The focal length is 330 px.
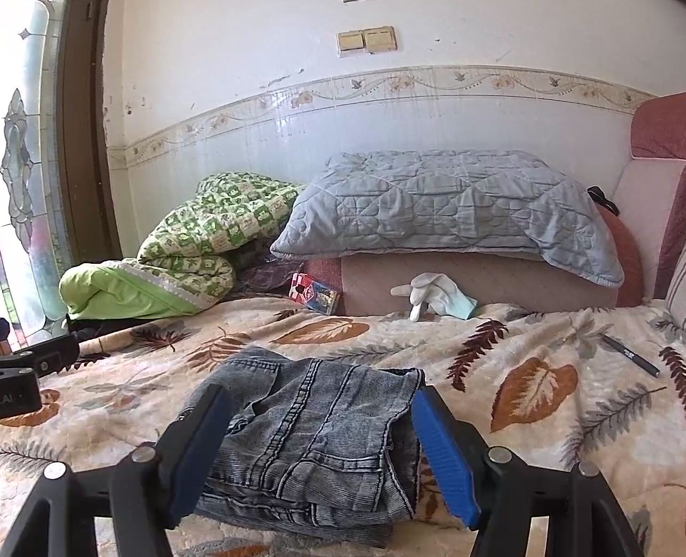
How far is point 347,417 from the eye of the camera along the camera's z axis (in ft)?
0.86

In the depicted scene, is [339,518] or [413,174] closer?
[339,518]

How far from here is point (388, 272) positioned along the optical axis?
65.1cm

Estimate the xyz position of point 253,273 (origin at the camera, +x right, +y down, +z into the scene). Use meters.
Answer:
(-0.212, -0.014, 0.761)

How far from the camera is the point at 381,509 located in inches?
7.19

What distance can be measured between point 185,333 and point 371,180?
18.57 inches

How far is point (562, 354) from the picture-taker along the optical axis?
0.41 metres

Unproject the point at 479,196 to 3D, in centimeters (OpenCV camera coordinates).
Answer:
(23.5, -14.3, 52.0)

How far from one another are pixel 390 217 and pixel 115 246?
3.660ft

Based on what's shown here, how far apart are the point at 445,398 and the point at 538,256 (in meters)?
0.35

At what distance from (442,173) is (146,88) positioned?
1.21 meters

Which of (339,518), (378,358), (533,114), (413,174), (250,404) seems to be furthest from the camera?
(533,114)

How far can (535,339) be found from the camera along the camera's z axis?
0.45 metres

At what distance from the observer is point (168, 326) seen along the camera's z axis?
0.61 metres

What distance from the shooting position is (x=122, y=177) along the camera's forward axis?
1092 millimetres

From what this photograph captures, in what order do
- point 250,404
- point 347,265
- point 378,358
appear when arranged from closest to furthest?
point 250,404 → point 378,358 → point 347,265

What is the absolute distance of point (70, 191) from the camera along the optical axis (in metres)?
0.87

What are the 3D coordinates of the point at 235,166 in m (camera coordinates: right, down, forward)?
(-0.347, -0.377, 1.002)

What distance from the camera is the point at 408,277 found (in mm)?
642

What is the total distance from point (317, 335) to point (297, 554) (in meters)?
0.41

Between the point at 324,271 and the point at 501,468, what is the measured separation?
2.100 ft

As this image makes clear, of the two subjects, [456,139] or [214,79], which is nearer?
[456,139]

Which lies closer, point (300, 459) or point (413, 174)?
point (300, 459)
